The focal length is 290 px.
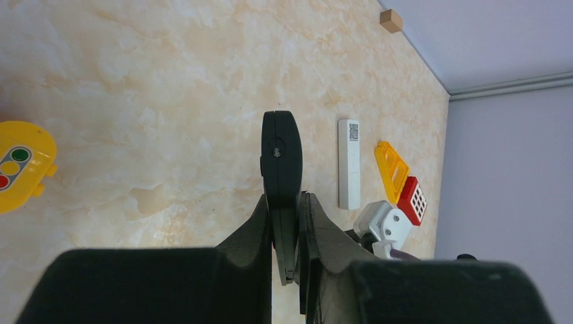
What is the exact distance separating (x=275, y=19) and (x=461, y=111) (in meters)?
0.762

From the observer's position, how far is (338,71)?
0.488 metres

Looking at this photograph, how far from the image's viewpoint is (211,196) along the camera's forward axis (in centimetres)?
32.4

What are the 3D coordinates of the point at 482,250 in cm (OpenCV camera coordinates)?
(51.3, 23.7, 77.7)

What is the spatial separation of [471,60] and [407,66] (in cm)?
21.5

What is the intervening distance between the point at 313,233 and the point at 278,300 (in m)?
0.342

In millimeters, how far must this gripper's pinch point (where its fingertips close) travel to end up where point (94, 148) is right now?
197

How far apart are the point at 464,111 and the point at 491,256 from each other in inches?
16.90

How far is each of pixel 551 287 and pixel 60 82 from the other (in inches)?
11.86

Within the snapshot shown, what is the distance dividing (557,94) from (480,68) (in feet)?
0.660

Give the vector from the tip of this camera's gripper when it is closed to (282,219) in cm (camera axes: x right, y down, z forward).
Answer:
(-0.3, 0.2, -4.2)

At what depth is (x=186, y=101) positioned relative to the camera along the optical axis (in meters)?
0.304

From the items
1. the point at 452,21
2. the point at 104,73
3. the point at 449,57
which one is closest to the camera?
the point at 104,73

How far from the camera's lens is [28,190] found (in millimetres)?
194

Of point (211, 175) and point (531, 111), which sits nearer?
point (211, 175)

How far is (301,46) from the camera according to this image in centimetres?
42.6

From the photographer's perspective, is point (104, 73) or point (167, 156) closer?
point (104, 73)

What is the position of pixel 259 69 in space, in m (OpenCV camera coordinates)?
(-0.040, -0.117, 0.371)

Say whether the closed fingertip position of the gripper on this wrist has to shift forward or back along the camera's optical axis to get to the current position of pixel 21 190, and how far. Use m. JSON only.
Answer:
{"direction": "forward", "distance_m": 0.042}

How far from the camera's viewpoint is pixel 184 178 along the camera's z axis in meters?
0.302

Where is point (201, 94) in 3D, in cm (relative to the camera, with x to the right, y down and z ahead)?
(-9.7, -7.3, 31.6)

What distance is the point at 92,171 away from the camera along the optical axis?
0.246 m

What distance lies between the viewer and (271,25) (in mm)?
385

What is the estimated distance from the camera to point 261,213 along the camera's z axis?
11.7cm

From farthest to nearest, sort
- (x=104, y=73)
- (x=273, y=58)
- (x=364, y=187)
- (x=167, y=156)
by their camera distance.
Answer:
(x=364, y=187) > (x=273, y=58) > (x=167, y=156) > (x=104, y=73)

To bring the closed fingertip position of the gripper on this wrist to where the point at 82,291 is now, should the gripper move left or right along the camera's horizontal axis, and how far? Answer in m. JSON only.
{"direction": "left", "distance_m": 0.023}
